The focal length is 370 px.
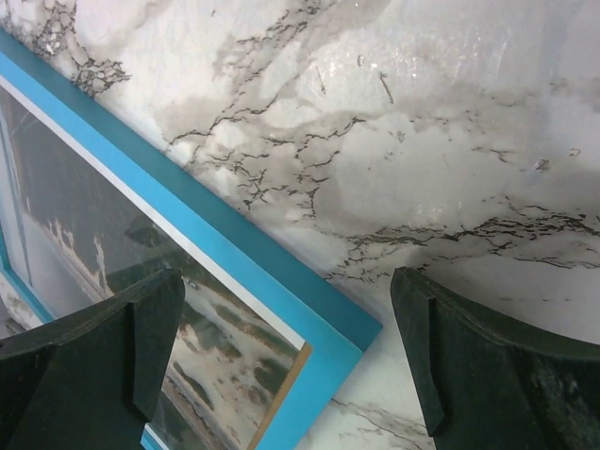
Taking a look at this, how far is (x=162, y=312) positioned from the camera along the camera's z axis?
126mm

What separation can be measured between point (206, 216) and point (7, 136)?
0.287m

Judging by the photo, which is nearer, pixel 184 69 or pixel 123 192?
pixel 184 69

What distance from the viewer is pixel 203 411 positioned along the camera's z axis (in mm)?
291

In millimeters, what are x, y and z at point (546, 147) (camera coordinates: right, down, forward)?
(74, -23, 109)

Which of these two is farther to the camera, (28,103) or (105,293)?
(105,293)

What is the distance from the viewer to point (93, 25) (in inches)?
8.55

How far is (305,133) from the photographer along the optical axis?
15.7cm

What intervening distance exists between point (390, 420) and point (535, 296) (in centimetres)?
10.4

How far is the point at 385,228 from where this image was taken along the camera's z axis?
0.493 feet

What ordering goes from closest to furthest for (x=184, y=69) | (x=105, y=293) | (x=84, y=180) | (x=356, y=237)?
1. (x=356, y=237)
2. (x=184, y=69)
3. (x=84, y=180)
4. (x=105, y=293)

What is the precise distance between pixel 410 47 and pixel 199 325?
0.205 meters

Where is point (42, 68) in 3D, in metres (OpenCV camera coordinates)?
(-0.180, -0.110, 0.258)

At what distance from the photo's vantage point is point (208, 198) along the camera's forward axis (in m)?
0.202

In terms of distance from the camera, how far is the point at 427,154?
0.427 feet

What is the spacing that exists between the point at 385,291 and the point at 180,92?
14.3 cm

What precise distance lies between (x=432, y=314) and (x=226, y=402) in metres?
0.208

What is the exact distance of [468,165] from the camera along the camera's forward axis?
124 mm

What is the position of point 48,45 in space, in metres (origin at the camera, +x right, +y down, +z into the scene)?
(-0.173, -0.123, 0.254)

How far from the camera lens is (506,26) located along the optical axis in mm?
105

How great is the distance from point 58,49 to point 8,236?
34.5 centimetres

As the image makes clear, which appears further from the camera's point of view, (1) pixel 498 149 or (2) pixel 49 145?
(2) pixel 49 145

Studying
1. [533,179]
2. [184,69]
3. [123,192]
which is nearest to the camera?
[533,179]
